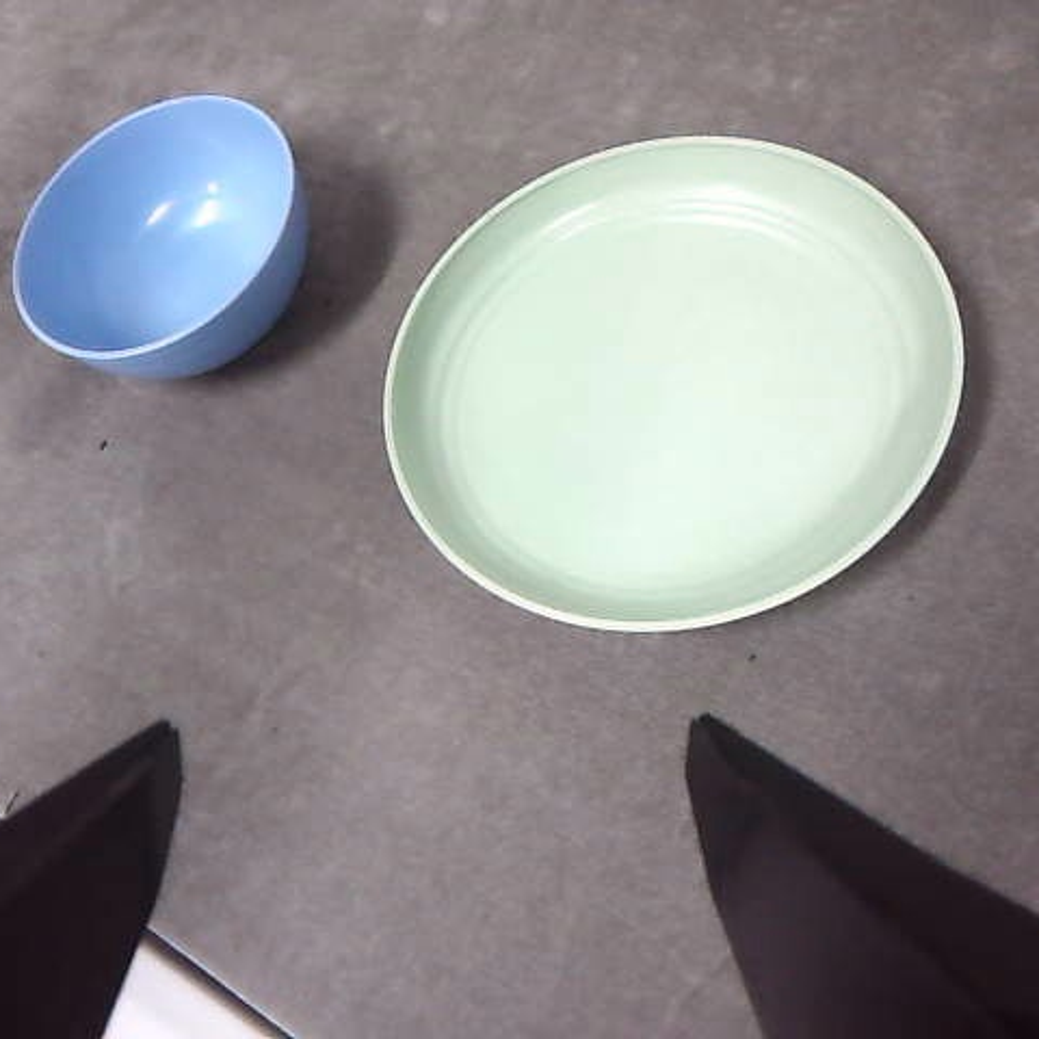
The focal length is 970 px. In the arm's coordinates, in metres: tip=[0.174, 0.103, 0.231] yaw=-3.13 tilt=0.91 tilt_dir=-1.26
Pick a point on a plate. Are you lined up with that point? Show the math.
Plate: at (674, 379)
Where the gripper would land if it went straight down: (676, 918)
Error right in the image ≈ 0.021 m
Error up in the image ≈ 0.186 m
Image right, in the arm's axes = (cos(yaw), sin(yaw)) = (cos(-3.13), sin(-3.13)) = (-1.000, -0.012)
Image up, in the arm's axes = (-sin(yaw), cos(yaw)) = (0.012, -1.000)
Move = error right × image right + error up × image up = 0.021 × (-1.000, -0.012) + 0.186 × (0.012, -1.000) = (-0.019, -0.186) m
Goal = tip + move = (0.174, 0.103) + (-0.019, -0.186) = (0.155, -0.083) m
Distance to move = √((-0.019)² + (-0.186)²) = 0.187 m
Lined up (within 0.02 m)? 0.187 ≥ 0.02, so no
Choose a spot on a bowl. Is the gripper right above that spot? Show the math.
Bowl: at (161, 232)
Where the gripper would land if it went straight down: (676, 918)
Error right in the image ≈ -0.205 m
Error up in the image ≈ 0.308 m
Image right, in the arm's axes = (cos(yaw), sin(yaw)) = (cos(-3.13), sin(-3.13)) = (-1.000, -0.012)
Image up, in the arm's axes = (-sin(yaw), cos(yaw)) = (0.012, -1.000)
Move = error right × image right + error up × image up = -0.205 × (-1.000, -0.012) + 0.308 × (0.012, -1.000) = (0.209, -0.306) m
Goal = tip + move = (0.174, 0.103) + (0.209, -0.306) = (0.383, -0.203) m
Distance to move = √(0.209² + (-0.306)²) = 0.371 m
Lined up (within 0.02 m)? 0.371 ≥ 0.02, so no
